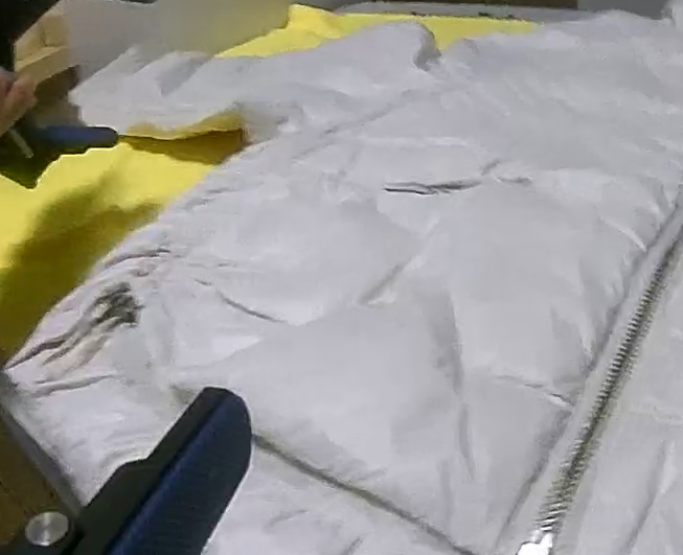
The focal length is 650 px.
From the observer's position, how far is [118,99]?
747mm

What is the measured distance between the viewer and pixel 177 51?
0.850m

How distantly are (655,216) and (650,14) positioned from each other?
1.986 meters

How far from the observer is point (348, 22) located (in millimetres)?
910

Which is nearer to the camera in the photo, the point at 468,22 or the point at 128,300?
the point at 128,300

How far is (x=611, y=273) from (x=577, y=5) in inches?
83.84

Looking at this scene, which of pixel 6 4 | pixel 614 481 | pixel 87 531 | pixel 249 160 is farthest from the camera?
pixel 249 160

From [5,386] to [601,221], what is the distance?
34.6cm

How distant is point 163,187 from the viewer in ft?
1.773

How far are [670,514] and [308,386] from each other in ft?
0.464

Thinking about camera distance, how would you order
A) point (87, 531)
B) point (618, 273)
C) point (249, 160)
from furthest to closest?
point (249, 160), point (618, 273), point (87, 531)

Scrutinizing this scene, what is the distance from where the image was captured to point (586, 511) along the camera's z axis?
191 millimetres

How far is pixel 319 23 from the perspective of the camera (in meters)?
0.928

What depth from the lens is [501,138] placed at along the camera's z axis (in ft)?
1.432

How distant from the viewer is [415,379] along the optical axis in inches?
9.64

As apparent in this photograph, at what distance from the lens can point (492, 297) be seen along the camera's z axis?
0.280 m

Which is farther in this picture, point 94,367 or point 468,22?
point 468,22

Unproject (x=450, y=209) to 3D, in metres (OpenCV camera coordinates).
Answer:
(0.060, -0.038, 0.358)

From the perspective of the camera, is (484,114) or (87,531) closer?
(87,531)

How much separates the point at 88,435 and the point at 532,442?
188 millimetres

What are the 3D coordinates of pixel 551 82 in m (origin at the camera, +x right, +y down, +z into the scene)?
(0.176, -0.168, 0.517)

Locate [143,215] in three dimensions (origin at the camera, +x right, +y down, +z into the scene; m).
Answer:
(-0.160, -0.045, 0.503)

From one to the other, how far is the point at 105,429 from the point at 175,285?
0.106 meters
